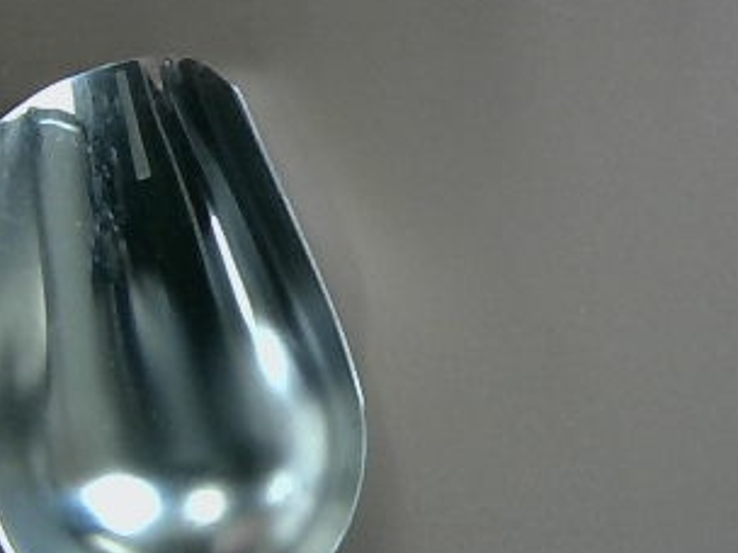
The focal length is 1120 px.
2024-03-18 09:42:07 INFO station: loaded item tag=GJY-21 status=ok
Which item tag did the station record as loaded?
GJY-21
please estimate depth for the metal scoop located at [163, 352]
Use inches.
11.9 inches.
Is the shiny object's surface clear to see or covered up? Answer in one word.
Clear
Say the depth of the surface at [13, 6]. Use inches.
Roughly 12.3 inches.
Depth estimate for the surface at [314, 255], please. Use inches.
The surface at [314, 255] sits about 12.6 inches away.
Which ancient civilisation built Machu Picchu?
The Inca
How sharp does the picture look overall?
It looks rather soft and low in resolution, with some blurry areas.
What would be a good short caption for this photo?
Shiny metal scoop against plain grey
